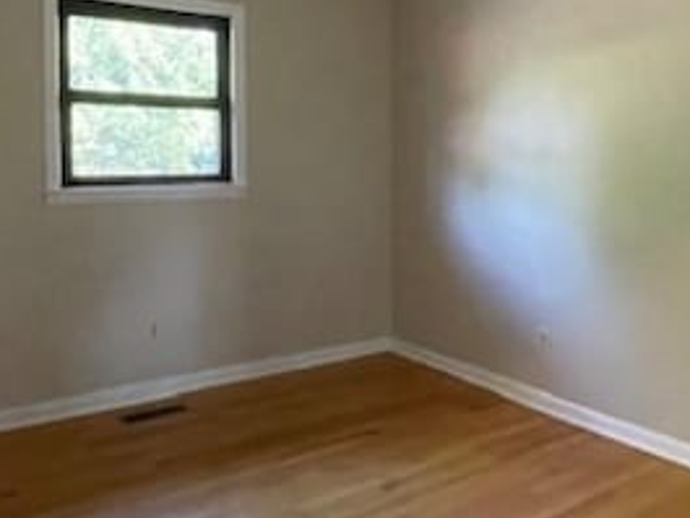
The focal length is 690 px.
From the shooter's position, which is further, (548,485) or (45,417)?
(45,417)

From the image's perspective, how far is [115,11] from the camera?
346cm

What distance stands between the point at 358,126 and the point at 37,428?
243 cm

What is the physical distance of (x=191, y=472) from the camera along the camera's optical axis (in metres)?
2.95

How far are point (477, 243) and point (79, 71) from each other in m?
2.32

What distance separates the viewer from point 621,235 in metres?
3.10

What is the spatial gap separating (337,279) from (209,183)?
41.0 inches

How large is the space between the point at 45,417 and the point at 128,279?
2.47ft

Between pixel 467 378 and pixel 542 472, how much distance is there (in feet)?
3.84

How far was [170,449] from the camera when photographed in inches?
125

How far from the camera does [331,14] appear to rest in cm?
410

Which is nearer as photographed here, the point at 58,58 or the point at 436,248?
the point at 58,58

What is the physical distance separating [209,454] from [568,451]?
1573 millimetres

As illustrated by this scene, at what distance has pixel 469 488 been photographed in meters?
2.80

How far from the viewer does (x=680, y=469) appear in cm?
292

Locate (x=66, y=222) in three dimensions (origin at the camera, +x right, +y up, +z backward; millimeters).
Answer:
(-1378, 204, -3456)

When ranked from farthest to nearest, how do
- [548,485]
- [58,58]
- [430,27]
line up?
[430,27], [58,58], [548,485]

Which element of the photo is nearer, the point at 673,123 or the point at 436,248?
the point at 673,123

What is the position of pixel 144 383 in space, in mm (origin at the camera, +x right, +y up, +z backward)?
(-1051, -630, -3756)

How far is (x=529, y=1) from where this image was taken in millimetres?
3389

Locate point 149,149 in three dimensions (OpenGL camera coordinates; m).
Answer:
(-1.05, 0.61, -3.69)

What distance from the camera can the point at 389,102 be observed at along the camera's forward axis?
4.42 meters

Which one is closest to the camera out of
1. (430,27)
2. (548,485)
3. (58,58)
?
(548,485)
